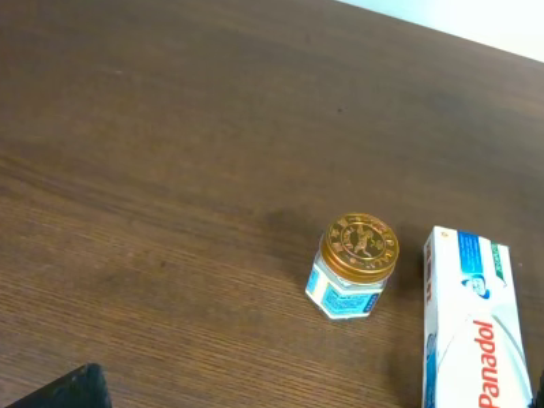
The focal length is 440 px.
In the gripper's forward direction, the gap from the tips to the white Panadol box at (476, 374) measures 3.7 inches.
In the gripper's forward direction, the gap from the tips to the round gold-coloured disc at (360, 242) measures 5.1 inches.
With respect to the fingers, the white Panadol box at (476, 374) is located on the right.
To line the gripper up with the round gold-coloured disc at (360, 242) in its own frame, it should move 0.7 inches right and 1.3 inches down.
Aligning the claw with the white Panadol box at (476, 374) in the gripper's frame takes 2.9 inches right and 3.4 inches down.
